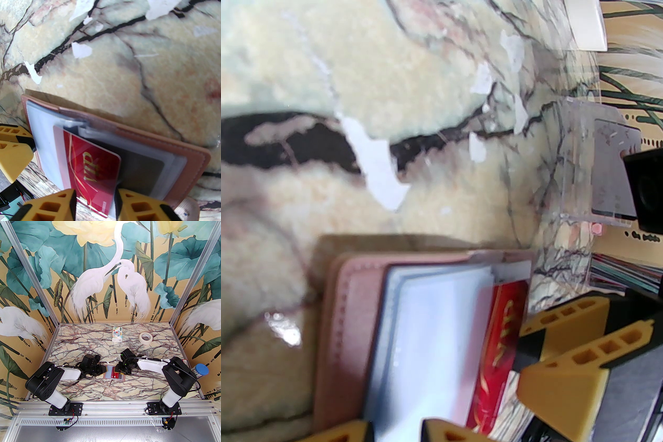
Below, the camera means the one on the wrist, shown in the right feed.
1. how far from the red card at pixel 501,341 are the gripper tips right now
approximately 7 cm
